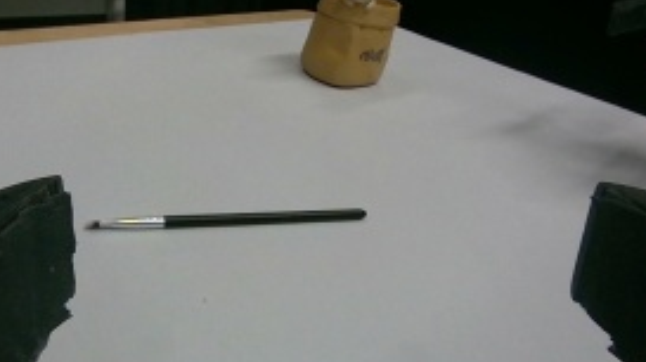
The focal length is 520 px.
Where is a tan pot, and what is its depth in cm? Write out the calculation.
Position in the image: (346, 43)
Endpoints: (336, 87), (358, 5)
Apparent size = √((358 − 336)² + (87 − 5)²) = 85 px
Actual size ≈ 7.4 cm
Distance from the camera = focal length × actual size ÷ apparent size = 520 × 7.4 ÷ 85 = 45.3 cm
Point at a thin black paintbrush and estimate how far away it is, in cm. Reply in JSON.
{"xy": [230, 218], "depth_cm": 26.8}
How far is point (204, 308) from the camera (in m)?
0.215
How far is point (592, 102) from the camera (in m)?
0.593
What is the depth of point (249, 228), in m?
0.270
